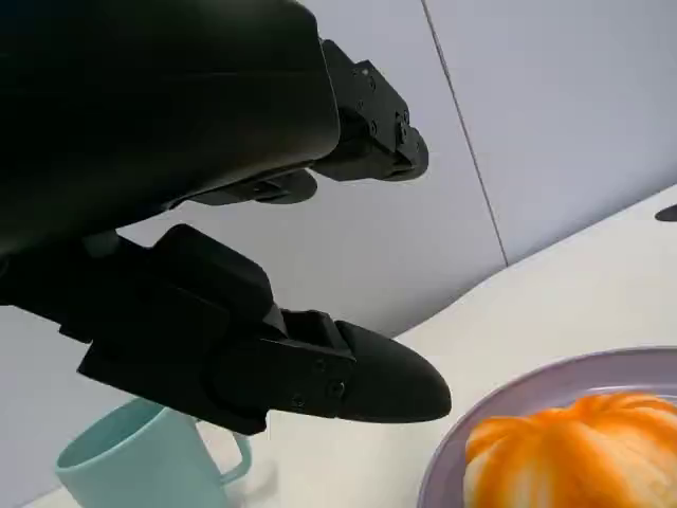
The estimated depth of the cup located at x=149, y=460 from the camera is 9.5 inches.
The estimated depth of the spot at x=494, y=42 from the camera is 17.7 inches.
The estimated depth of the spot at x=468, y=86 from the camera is 17.8 inches.
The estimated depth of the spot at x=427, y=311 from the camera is 19.4 inches.
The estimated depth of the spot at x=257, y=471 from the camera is 13.2 inches.
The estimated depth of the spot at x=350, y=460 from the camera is 11.8 inches.
